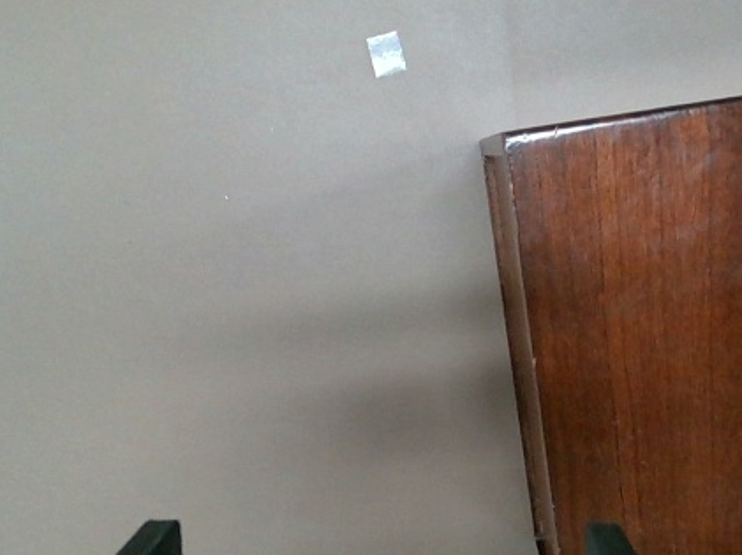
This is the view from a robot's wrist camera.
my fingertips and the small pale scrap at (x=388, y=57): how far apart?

0.421 m

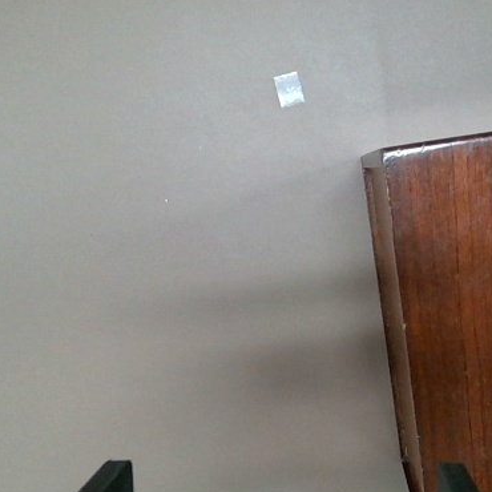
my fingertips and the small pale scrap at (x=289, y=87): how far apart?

0.421 m

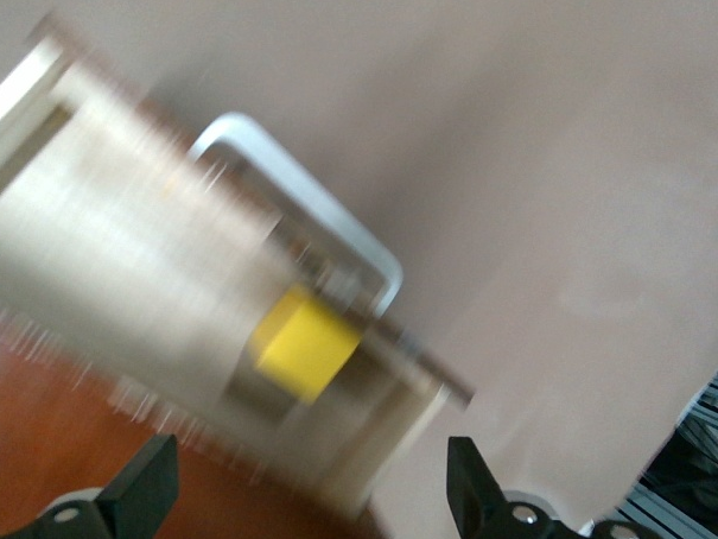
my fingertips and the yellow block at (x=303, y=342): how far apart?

0.120 m

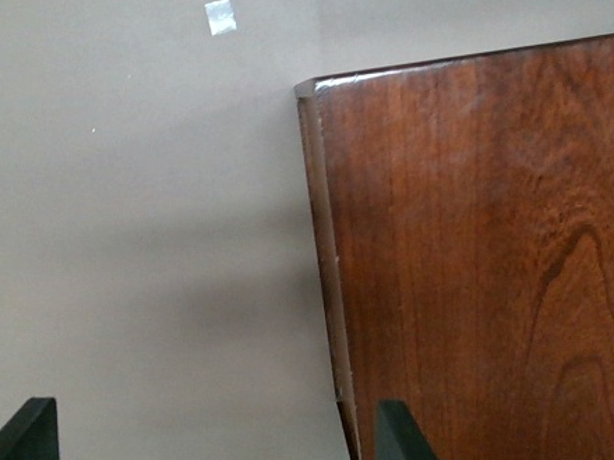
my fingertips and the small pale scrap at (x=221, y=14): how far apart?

0.427 m

